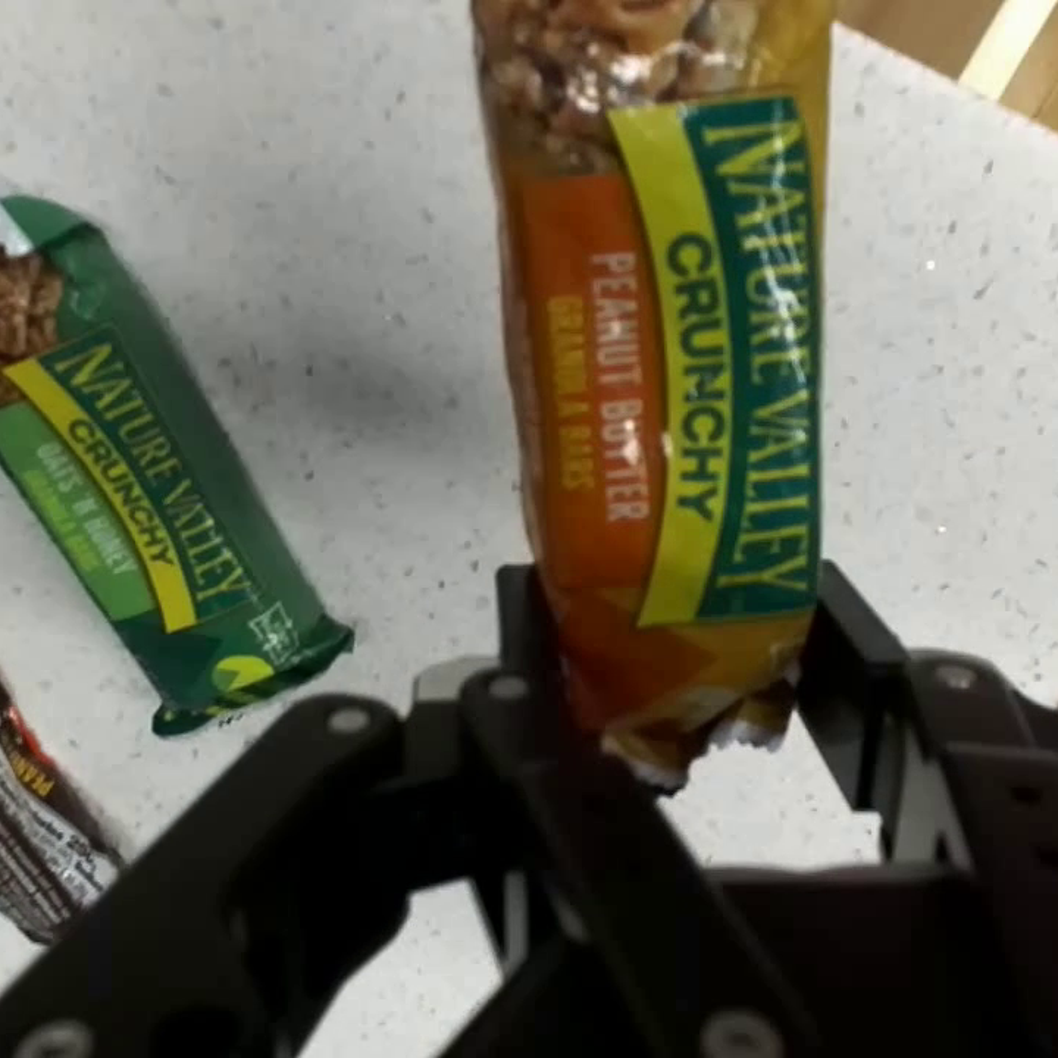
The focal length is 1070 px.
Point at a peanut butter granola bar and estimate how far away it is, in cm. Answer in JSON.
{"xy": [663, 384], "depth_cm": 12.9}
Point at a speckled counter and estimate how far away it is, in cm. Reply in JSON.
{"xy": [318, 163], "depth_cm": 21.9}
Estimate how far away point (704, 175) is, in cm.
12.1
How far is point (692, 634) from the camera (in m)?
0.142
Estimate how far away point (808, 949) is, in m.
0.085
